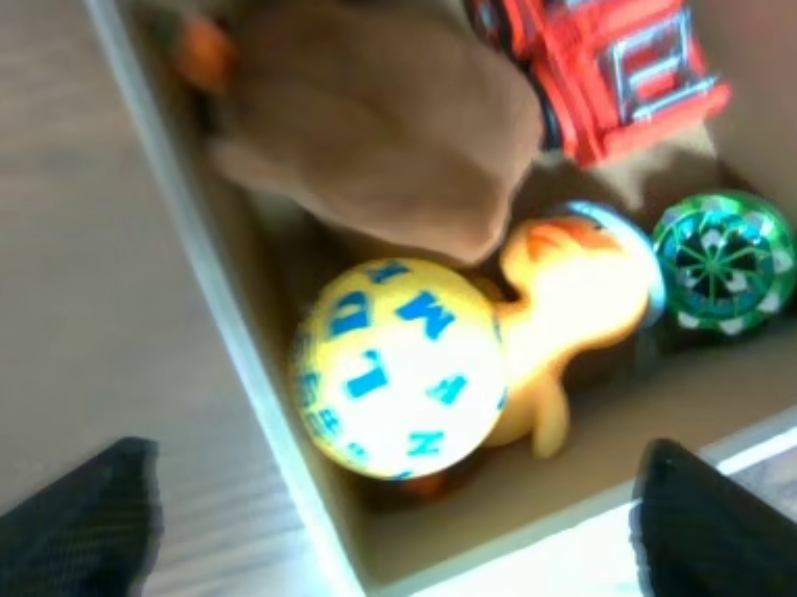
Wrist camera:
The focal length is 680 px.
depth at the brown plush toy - 0.195 metres
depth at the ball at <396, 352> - 0.182 metres
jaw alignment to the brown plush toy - Left 0.002 metres, up 0.017 metres
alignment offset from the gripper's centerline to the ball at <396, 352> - Right 0.003 metres, down 0.036 metres
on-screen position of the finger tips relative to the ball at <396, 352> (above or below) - Below
